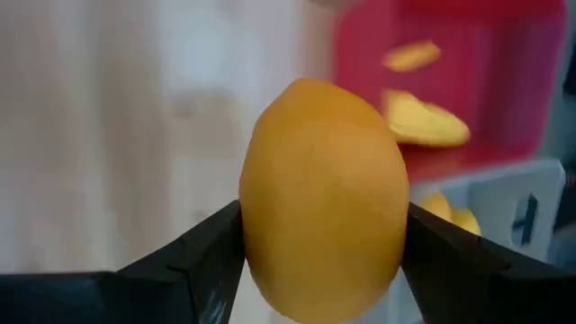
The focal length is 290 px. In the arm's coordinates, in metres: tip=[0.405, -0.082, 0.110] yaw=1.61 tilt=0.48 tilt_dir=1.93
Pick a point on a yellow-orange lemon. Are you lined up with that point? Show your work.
Yellow-orange lemon: pixel (324, 198)
Where the gripper would land: (320, 213)
Error right in the image: about -0.014 m
Error up in the image: about 0.016 m
Image right, in the arm's axes = (cos(yaw), sin(yaw)) = (cos(1.61), sin(1.61)) = (-0.039, 0.999)
Image up, in the arm's axes = (-sin(yaw), cos(yaw)) = (-0.999, -0.039)
Move = error right * image right + error up * image up = -0.014 * (-0.039, 0.999) + 0.016 * (-0.999, -0.039) = (-0.015, -0.015) m
Goal = tip + move = (0.405, -0.082) + (-0.015, -0.015) = (0.390, -0.097) m
Length of the move = sqrt((-0.015)^2 + (-0.015)^2) = 0.021 m
Lined up (within 0.02 m)? 0.021 >= 0.02, so no
